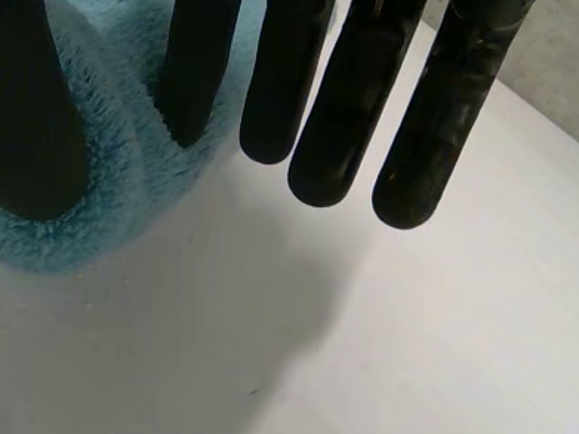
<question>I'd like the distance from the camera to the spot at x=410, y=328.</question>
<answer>Approximately 34 cm</answer>
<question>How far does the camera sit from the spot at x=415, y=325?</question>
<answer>Approximately 34 cm</answer>
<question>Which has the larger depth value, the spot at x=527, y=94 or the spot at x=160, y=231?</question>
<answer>The spot at x=527, y=94</answer>
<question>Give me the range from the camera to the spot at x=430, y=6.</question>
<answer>Approximately 62 cm</answer>
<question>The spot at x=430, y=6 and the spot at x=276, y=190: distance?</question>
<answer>Approximately 37 cm</answer>
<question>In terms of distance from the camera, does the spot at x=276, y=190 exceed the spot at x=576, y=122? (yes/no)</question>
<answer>No</answer>
